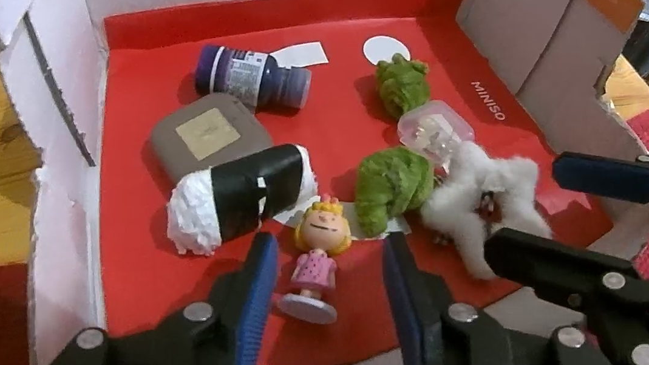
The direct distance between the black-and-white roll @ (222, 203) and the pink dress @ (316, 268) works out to 1.6 inches.
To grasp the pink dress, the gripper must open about 0.5 inches.
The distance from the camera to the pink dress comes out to 5.1 inches.
